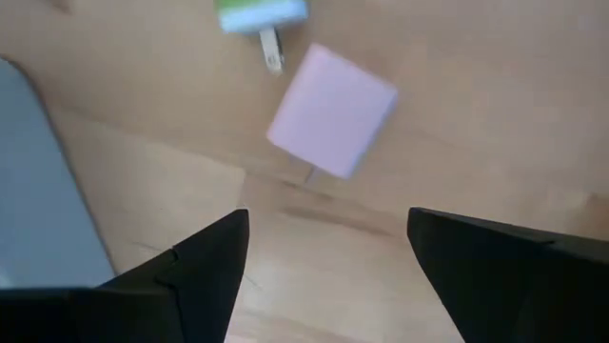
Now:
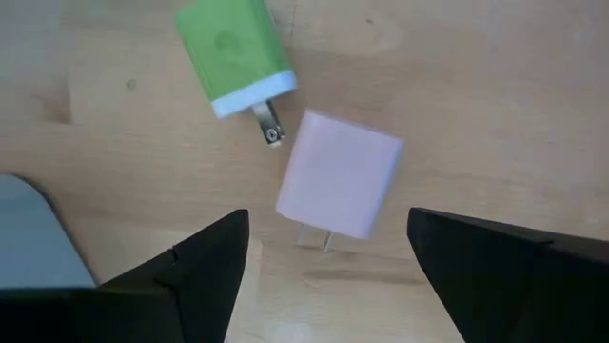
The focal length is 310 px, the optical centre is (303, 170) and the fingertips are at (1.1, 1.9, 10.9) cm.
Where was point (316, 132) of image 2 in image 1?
[318, 70]
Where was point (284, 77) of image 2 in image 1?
[296, 7]
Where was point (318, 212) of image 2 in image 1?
[306, 144]
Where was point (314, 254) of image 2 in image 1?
[294, 190]
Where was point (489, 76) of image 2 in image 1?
[487, 48]
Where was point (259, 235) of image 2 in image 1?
[244, 164]
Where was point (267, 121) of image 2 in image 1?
[271, 47]
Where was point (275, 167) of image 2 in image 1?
[271, 94]
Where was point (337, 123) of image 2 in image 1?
[339, 64]
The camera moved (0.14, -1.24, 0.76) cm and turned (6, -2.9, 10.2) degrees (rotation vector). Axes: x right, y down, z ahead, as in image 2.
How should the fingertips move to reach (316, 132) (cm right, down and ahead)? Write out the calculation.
Match in image 1: (318, 70)
Lens distortion: small
Without the rotation = (318, 70) rotated by (-6, 2.9, -10.2) degrees = (318, 102)
Shift in y = 102 − 132 = -30 px
Pixels from centre = 102 − 170 = -68 px
Depth = (focal length × move down − pixels from centre × move ahead) ÷ shift = (310 × (-1.24) − (-68) × 0.76) ÷ (-30) = (-384.4 − (-51.68)) ÷ (-30) = -332.72 ÷ (-30) = 11.1 cm
Right of the camera = (x − centre x) × depth ÷ focal length = (316 − 303) × 11.1 ÷ 310 = 0.5 cm
Down from the camera = (y − centre y) × depth ÷ focal length = (132 − 170) × 11.1 ÷ 310 = -1.4 cm
From the fingertips = (right, down, depth) − fingertips = (0.5, -1.4, 11.1) − (1.1, 1.9, 10.9) = (-0.6, -3.3, 0.2) cm
Between the fingers? no
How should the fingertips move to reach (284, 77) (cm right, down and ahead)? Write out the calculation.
Match in image 1: (296, 7)
Lens distortion: small
Without the rotation = (296, 7) rotated by (-6, 2.9, -10.2) degrees = (287, 49)
Shift in y = 49 − 77 = -28 px
Pixels from centre = 49 − 170 = -121 px
Depth = (focal length × move down − pixels from centre × move ahead) ÷ shift = (310 × (-1.24) − (-121) × 0.76) ÷ (-28) = (-384.4 − (-91.96)) ÷ (-28) = -292.44 ÷ (-28) = 10.4 cm
Right of the camera = (x − centre x) × depth ÷ focal length = (284 − 303) × 10.4 ÷ 310 = -0.6 cm
Down from the camera = (y − centre y) × depth ÷ focal length = (77 − 170) × 10.4 ÷ 310 = -3.1 cm
From the fingertips = (right, down, depth) − fingertips = (-0.6, -3.1, 10.4) − (1.1, 1.9, 10.9) = (-1.7, -5.0, -0.5) cm
Between the fingers? no
